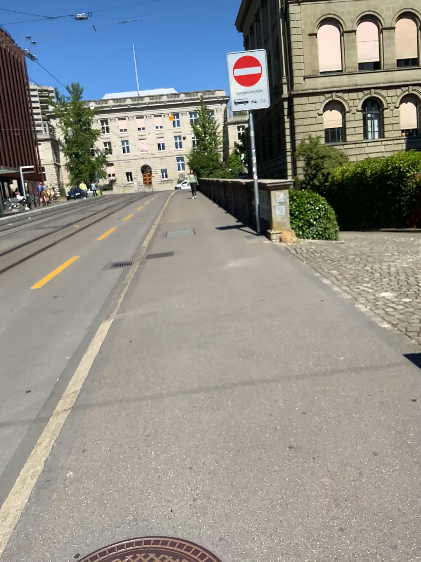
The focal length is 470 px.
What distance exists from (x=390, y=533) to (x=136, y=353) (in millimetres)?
2444

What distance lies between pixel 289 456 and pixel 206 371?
3.83 feet

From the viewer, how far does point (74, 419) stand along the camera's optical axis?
113 inches

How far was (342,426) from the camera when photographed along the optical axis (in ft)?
8.06

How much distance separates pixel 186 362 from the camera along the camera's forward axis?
353cm

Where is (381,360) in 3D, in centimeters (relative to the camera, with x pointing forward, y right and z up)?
(323, 117, -55)

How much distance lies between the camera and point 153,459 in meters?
2.38

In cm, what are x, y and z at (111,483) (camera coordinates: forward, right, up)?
(223, -47, -96)

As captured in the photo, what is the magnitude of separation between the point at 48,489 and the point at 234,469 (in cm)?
90

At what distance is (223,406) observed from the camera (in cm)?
281

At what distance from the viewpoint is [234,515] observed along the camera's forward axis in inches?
75.7

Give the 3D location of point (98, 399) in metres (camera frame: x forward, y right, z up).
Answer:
(3.08, -0.74, -0.79)

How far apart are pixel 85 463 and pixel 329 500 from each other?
1225 millimetres

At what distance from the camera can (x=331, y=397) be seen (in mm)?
2773

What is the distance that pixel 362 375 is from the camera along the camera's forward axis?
304cm

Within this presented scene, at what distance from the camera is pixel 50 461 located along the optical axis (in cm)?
249
